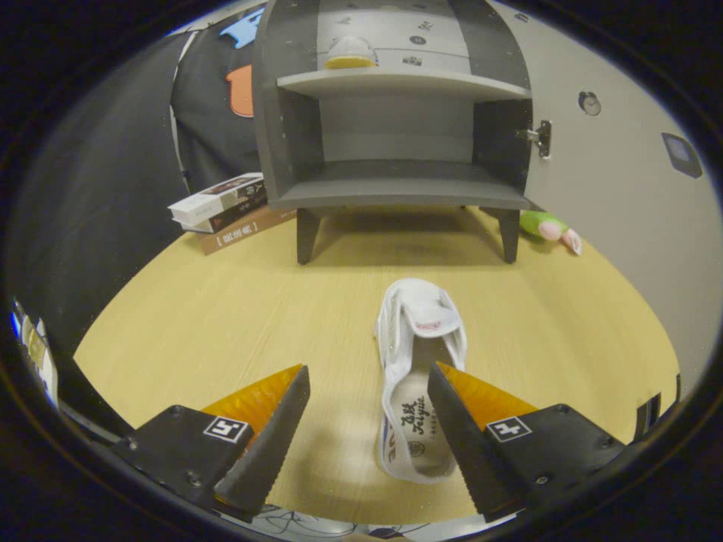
ok so pixel 245,330 and pixel 285,266, which one is further away from the camera in this shot
Answer:
pixel 285,266
What is the direct line distance between pixel 204,390 and pixel 285,266 in inches?
Answer:
approximately 10.2 in
How far does the camera sit from pixel 204,390 in inches?
Answer:
approximately 7.3 in
hey which is further back, pixel 227,187 or pixel 392,275
Answer:
pixel 227,187
